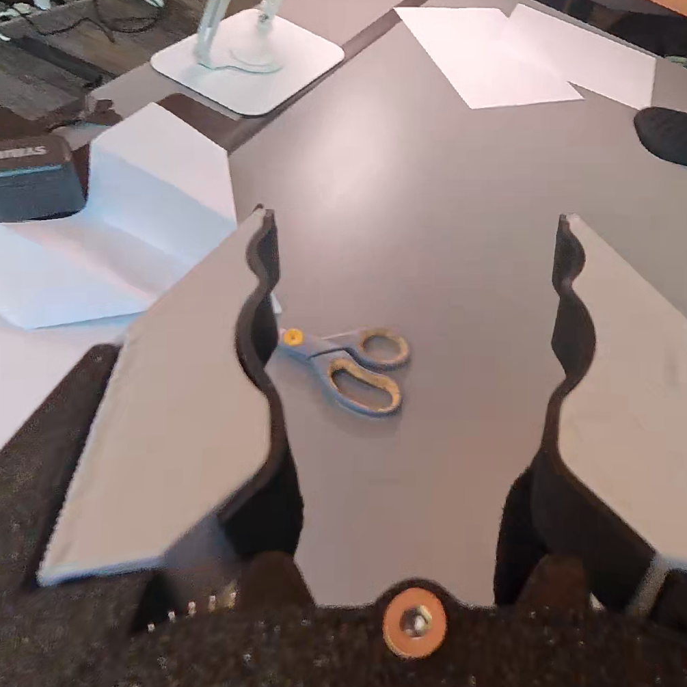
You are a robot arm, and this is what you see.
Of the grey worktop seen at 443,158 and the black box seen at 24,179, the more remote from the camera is the grey worktop.
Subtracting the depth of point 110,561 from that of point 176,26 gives seventy-four inches.
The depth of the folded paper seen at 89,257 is twenty inches.
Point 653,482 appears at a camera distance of three inches.
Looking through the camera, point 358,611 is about two inches away.
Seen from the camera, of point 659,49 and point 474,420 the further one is point 659,49.
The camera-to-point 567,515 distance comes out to three inches.
